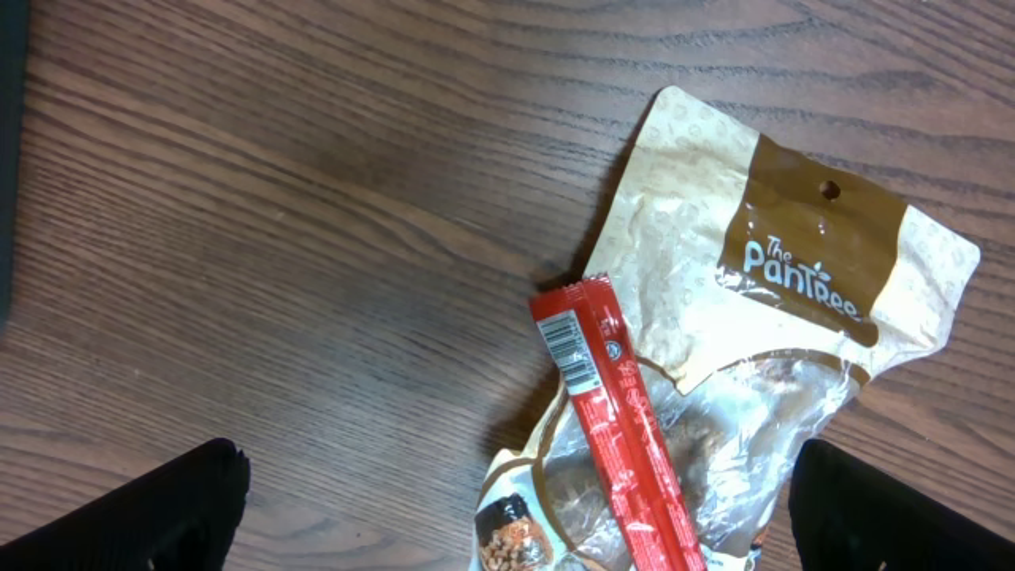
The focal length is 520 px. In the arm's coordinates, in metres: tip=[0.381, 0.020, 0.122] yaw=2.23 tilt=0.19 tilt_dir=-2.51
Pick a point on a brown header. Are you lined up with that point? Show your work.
Brown header: pixel (812, 232)
Spot straight below the gripper: (506, 288)
Offset right in the image ≈ 0.116 m
Offset up in the image ≈ 0.027 m
Image right, in the arm's axes = (cos(yaw), sin(yaw)) = (cos(2.23), sin(2.23)) = (-0.612, 0.790)
Image up, in the arm's axes = (-sin(yaw), cos(yaw)) = (-0.790, -0.612)
Move = offset right × image right + offset up × image up = 0.116 × (-0.612, 0.790) + 0.027 × (-0.790, -0.612) = (-0.092, 0.075) m
Goal = tip + move = (0.381, 0.020) + (-0.092, 0.075) = (0.289, 0.095) m
Length of the move = √((-0.092)² + 0.075²) = 0.119 m
Lined up (within 0.02 m)? 0.119 ≥ 0.02, so no
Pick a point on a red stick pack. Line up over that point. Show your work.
Red stick pack: pixel (576, 311)
Spot straight below the gripper: (506, 288)
Offset right in the image ≈ 0.027 m
Offset up in the image ≈ -0.004 m
Image right, in the arm's axes = (cos(yaw), sin(yaw)) = (cos(2.23), sin(2.23)) = (-0.612, 0.790)
Image up, in the arm's axes = (-sin(yaw), cos(yaw)) = (-0.790, -0.612)
Move = offset right × image right + offset up × image up = 0.027 × (-0.612, 0.790) + (-0.004) × (-0.790, -0.612) = (-0.013, 0.024) m
Goal = tip + move = (0.381, 0.020) + (-0.013, 0.024) = (0.368, 0.044) m
Length of the move = √((-0.013)² + 0.024²) = 0.027 m
Lined up to begin with (within 0.02 m)? 0.027 ≥ 0.02, so no
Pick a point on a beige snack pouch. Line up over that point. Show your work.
Beige snack pouch: pixel (790, 278)
Spot straight below the gripper: (506, 288)
Offset right in the image ≈ 0.106 m
Offset up in the image ≈ 0.011 m
Image right, in the arm's axes = (cos(yaw), sin(yaw)) = (cos(2.23), sin(2.23)) = (-0.612, 0.790)
Image up, in the arm's axes = (-sin(yaw), cos(yaw)) = (-0.790, -0.612)
Move = offset right × image right + offset up × image up = 0.106 × (-0.612, 0.790) + 0.011 × (-0.790, -0.612) = (-0.074, 0.077) m
Goal = tip + move = (0.381, 0.020) + (-0.074, 0.077) = (0.307, 0.097) m
Length of the move = √((-0.074)² + 0.077²) = 0.107 m
Lined up to begin with (within 0.02 m)? 0.107 ≥ 0.02, so no
